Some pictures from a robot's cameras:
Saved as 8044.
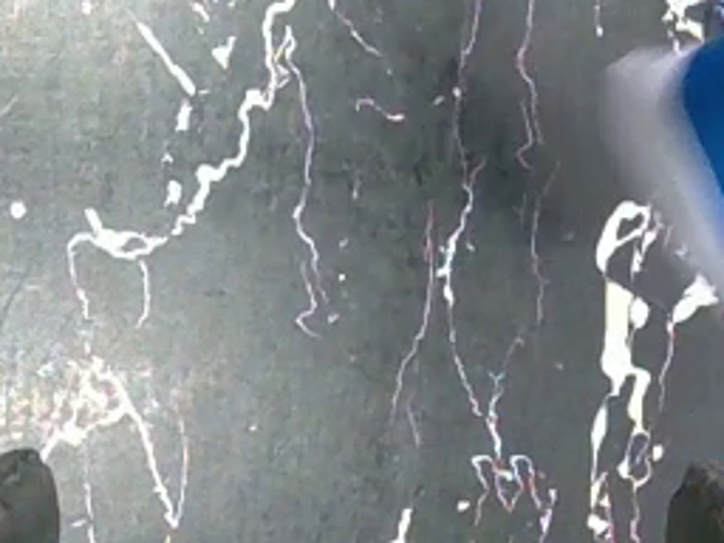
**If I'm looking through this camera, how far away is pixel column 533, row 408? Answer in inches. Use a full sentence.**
In camera coordinates, pixel column 533, row 408 has a depth of 12.3 inches.

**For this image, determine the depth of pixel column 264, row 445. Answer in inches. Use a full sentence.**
The picture puts pixel column 264, row 445 at a depth of 10.5 inches.

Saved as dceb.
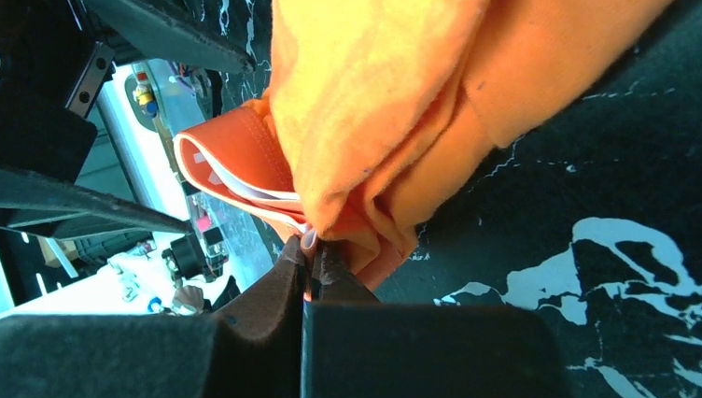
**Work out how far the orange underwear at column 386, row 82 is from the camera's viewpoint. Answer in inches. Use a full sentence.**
In this image, the depth of the orange underwear at column 386, row 82 is roughly 3.2 inches.

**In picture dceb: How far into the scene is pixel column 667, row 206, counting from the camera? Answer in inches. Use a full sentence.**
The camera is separated from pixel column 667, row 206 by 2.8 inches.

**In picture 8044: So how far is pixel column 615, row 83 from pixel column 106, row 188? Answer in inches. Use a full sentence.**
The straight-line distance between pixel column 615, row 83 and pixel column 106, row 188 is 5.5 inches.

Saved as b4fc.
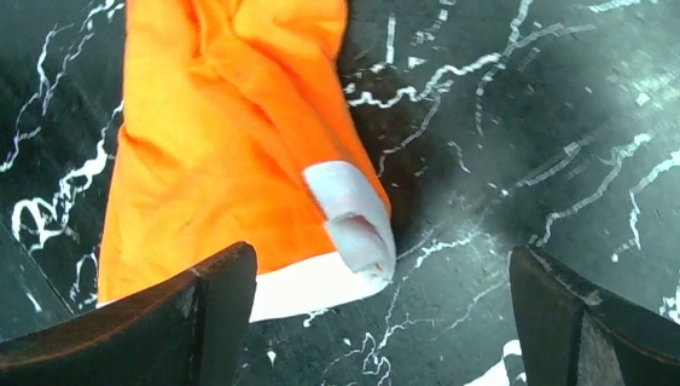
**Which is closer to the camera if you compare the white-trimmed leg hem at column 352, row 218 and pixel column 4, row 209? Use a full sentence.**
Weighing the white-trimmed leg hem at column 352, row 218 against pixel column 4, row 209 for camera distance, the nearer is the white-trimmed leg hem at column 352, row 218.

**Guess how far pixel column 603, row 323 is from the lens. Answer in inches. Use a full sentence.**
From the lens, pixel column 603, row 323 is about 3.2 inches away.

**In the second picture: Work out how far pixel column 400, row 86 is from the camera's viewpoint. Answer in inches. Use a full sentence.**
The depth at pixel column 400, row 86 is 3.2 inches.

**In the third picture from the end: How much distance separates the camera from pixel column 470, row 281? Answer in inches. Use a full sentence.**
The camera is separated from pixel column 470, row 281 by 11.6 inches.

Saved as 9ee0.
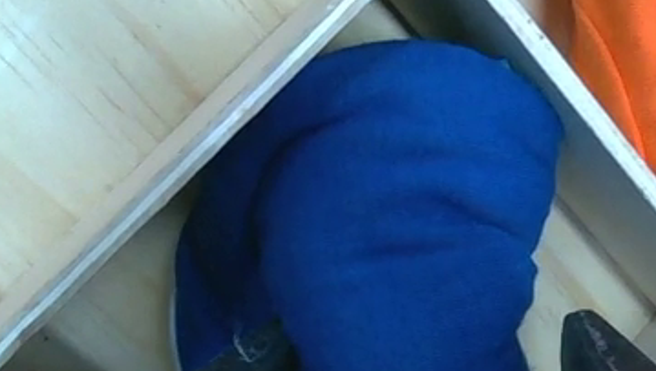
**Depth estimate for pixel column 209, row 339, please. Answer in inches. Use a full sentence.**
The estimated depth of pixel column 209, row 339 from the camera is 5.6 inches.

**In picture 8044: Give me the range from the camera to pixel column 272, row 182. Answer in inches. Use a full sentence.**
The camera is separated from pixel column 272, row 182 by 10.1 inches.

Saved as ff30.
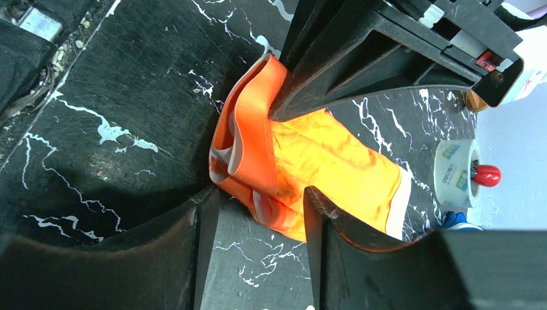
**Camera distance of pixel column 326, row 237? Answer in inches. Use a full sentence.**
The estimated depth of pixel column 326, row 237 from the camera is 3.2 inches.

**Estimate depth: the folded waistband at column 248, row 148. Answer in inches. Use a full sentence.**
Along the camera's viewing axis, the folded waistband at column 248, row 148 is 5.3 inches out.

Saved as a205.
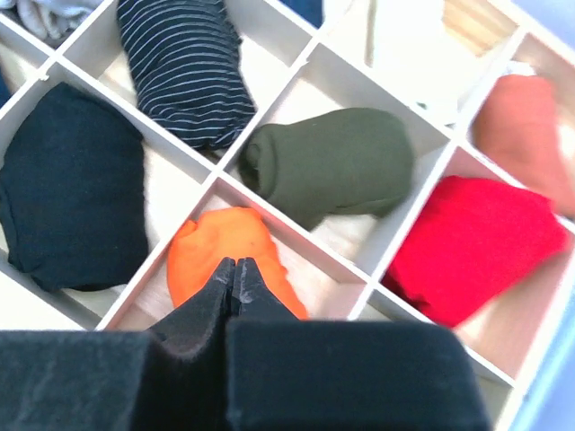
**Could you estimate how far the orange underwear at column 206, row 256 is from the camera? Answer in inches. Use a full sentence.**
The depth at the orange underwear at column 206, row 256 is 8.0 inches.

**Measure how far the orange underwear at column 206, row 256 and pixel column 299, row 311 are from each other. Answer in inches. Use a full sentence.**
In the real scene, the orange underwear at column 206, row 256 and pixel column 299, row 311 are separated by 2.3 inches, point to point.

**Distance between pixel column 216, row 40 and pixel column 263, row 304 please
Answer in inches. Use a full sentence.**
The vector from pixel column 216, row 40 to pixel column 263, row 304 has a length of 7.5 inches.

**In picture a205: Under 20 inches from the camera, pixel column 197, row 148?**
Yes.

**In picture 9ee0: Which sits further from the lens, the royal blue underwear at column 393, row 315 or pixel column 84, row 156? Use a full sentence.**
Depth comparison of pixel column 84, row 156 and the royal blue underwear at column 393, row 315: the farther is pixel column 84, row 156.

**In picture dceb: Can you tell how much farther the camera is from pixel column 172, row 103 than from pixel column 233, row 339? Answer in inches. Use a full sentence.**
The offset in depth of pixel column 172, row 103 relative to pixel column 233, row 339 is 23.3 inches.

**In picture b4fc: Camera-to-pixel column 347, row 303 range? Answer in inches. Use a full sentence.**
Relative to the camera, pixel column 347, row 303 sits at a depth of 9.4 inches.

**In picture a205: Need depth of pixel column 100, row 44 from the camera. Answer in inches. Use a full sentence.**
Pixel column 100, row 44 has a depth from the camera of 9.0 inches.

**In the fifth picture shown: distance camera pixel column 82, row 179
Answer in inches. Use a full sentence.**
From where the picture was taken, pixel column 82, row 179 is about 4.4 inches away.

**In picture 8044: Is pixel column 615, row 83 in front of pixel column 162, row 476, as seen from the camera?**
No.

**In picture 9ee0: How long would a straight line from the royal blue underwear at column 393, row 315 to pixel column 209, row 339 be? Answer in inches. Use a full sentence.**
Measured point to point, the royal blue underwear at column 393, row 315 and pixel column 209, row 339 are 1.6 inches apart.

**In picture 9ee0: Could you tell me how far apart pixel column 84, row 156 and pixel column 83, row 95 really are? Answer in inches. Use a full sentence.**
The estimated distance from pixel column 83, row 95 to pixel column 84, row 156 is 0.4 inches.

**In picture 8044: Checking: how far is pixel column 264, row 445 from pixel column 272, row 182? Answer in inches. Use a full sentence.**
A string stretched from pixel column 264, row 445 to pixel column 272, row 182 would measure 2.2 inches.

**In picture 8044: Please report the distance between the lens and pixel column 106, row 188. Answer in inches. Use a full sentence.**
Pixel column 106, row 188 has a depth from the camera of 9.3 inches.

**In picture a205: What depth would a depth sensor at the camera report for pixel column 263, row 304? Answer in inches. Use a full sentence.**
The distance from the camera to pixel column 263, row 304 is 3.7 inches.

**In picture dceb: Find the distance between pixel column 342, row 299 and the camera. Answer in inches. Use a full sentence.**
Seen from the camera, pixel column 342, row 299 lies at a depth of 3.4 inches.

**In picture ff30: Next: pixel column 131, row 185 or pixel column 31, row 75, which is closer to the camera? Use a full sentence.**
In the depth comparison of pixel column 131, row 185 and pixel column 31, row 75, the closer one is pixel column 31, row 75.

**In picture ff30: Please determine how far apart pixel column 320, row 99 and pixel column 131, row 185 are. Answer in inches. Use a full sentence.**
As the crow flies, pixel column 320, row 99 to pixel column 131, row 185 is 4.2 inches.

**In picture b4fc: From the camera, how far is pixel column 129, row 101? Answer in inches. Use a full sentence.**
Along the camera's viewing axis, pixel column 129, row 101 is 9.4 inches out.

